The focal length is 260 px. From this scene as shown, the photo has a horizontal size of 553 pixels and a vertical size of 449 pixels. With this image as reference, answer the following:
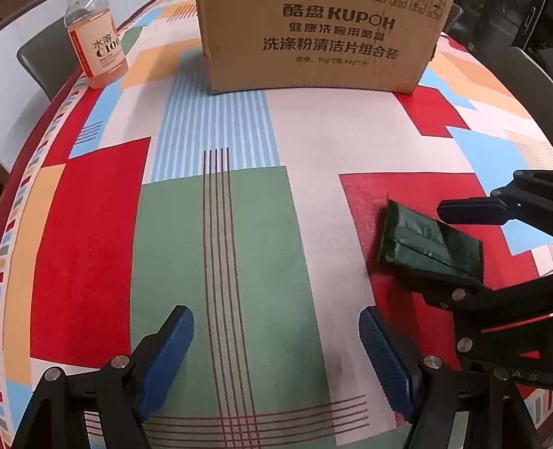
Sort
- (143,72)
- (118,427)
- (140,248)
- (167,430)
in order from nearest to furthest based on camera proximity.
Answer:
(118,427) < (167,430) < (140,248) < (143,72)

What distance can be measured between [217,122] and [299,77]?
93mm

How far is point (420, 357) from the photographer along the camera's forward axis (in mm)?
72

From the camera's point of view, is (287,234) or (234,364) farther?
(287,234)

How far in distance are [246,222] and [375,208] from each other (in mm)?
91

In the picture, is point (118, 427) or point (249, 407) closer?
point (118, 427)

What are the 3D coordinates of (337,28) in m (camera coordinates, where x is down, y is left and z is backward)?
(-0.175, -0.054, -0.180)

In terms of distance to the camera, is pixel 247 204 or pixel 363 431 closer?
pixel 363 431

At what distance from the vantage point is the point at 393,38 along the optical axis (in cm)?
18.8

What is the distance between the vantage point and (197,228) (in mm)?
165

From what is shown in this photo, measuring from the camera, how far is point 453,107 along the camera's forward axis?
0.262 metres

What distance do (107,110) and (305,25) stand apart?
0.228 meters

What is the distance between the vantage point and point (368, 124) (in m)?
0.222

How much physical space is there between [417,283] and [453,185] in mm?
119

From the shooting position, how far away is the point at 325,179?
18.7cm

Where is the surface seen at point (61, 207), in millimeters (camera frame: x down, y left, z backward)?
(-19, 187, -171)

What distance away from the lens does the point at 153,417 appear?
0.352 ft

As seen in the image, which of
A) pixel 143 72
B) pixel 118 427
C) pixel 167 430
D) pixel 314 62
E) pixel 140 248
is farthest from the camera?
pixel 143 72

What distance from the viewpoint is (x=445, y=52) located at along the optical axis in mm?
385

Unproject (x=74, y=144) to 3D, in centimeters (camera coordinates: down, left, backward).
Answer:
(-9.0, 21.5, -20.9)

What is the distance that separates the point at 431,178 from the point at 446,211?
52mm

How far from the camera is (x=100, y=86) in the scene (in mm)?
264

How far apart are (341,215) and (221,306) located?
0.097 metres
